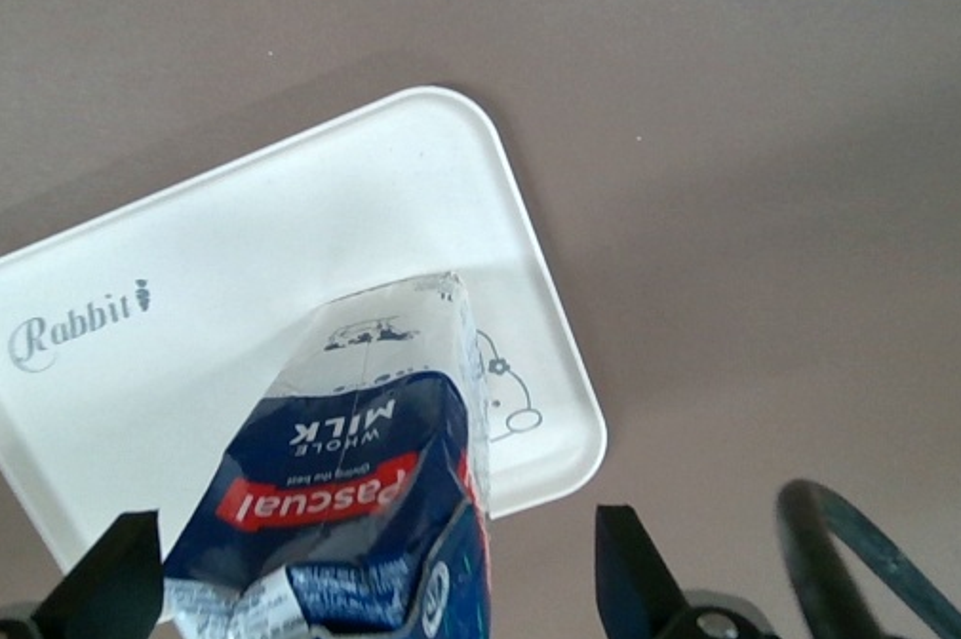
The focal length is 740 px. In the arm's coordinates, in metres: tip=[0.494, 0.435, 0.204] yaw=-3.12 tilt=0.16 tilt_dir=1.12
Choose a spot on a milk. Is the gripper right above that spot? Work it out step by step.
Milk: pixel (356, 516)
Going straight down, the gripper lands at: (414, 349)
Error right in the image ~ -0.008 m
Error up in the image ~ -0.011 m
Image right, in the arm's axes = (cos(yaw), sin(yaw)) = (cos(-3.12), sin(-3.12)) = (-1.000, -0.022)
Image up, in the arm's axes = (-sin(yaw), cos(yaw)) = (0.022, -1.000)
Move = error right * image right + error up * image up = -0.008 * (-1.000, -0.022) + (-0.011) * (0.022, -1.000) = (0.008, 0.011) m
Target = tip + move = (0.494, 0.435) + (0.008, 0.011) = (0.502, 0.446) m
Distance to move = sqrt(0.008**2 + 0.011**2) = 0.014 m
Lined up (within 0.02 m)? 0.014 < 0.02, so yes
